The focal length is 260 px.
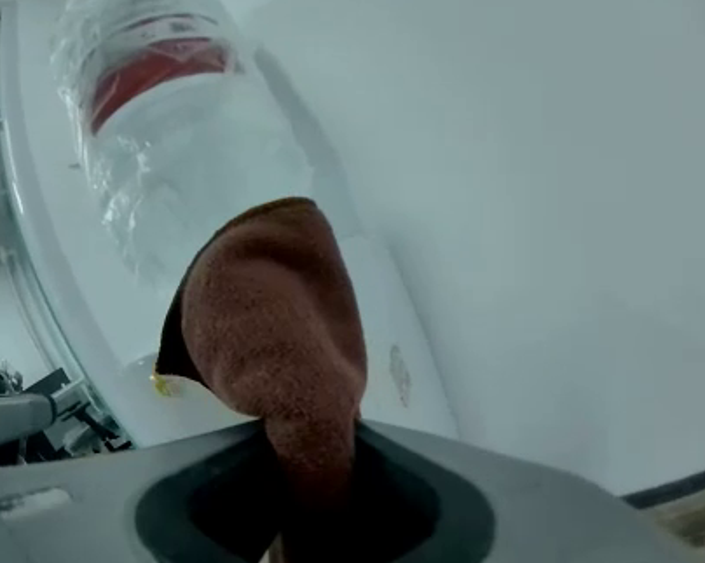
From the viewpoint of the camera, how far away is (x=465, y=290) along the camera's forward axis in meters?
0.35

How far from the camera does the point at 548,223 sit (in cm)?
28.2

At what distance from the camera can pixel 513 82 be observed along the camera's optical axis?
23.6cm

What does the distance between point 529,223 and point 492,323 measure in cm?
14.3

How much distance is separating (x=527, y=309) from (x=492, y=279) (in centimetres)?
6.5

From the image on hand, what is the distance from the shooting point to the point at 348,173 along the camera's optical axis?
34.5 centimetres

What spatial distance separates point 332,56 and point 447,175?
217mm

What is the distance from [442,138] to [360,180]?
0.382 feet

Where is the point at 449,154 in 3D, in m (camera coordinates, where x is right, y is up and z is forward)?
(0.118, 0.152, 0.295)

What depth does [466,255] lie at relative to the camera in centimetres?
33.4

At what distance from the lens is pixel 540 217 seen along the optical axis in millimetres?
283

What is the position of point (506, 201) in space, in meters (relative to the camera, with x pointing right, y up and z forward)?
(0.186, 0.096, 0.292)

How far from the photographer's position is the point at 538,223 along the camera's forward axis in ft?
0.94

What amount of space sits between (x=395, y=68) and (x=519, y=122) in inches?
6.19

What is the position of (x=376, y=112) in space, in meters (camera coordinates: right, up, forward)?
(0.034, 0.214, 0.303)

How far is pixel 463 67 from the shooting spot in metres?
0.25

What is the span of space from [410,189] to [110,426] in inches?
94.11

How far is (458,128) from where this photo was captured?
28.0cm
